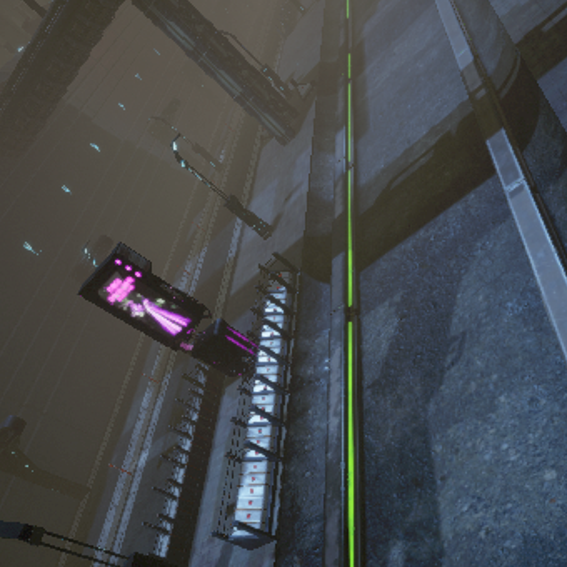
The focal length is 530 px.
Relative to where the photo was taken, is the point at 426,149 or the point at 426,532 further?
the point at 426,149

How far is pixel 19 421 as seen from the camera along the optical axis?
21.8 metres

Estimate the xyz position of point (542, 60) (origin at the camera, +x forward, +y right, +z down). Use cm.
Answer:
(1640, 782, -652)

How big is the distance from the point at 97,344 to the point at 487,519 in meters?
25.8

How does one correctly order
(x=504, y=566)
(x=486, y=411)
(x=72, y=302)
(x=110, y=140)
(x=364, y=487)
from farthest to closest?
1. (x=110, y=140)
2. (x=72, y=302)
3. (x=364, y=487)
4. (x=486, y=411)
5. (x=504, y=566)

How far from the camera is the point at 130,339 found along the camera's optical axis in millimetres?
33034

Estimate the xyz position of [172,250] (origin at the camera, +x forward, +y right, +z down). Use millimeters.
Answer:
(39512, -7536, -1914)

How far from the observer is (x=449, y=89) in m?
22.8

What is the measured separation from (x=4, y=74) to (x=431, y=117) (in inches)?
1193

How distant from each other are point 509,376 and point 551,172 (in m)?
6.19

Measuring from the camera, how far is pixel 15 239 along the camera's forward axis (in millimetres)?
31835

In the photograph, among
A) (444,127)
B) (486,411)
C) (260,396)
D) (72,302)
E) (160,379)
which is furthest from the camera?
(72,302)

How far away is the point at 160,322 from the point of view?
17.8 meters

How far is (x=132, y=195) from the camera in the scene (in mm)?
40475

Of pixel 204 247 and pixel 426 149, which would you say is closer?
pixel 426 149

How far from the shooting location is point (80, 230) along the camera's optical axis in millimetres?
35169

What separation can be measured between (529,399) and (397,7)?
30.9 metres

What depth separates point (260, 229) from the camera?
83.8 feet

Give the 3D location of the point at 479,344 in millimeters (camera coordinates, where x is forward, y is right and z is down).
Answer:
(12907, 4966, 1564)

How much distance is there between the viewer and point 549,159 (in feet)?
48.3

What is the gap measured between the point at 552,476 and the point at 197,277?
24.2 metres

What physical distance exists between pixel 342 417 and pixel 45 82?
25.7 metres

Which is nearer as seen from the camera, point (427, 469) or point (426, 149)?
point (427, 469)
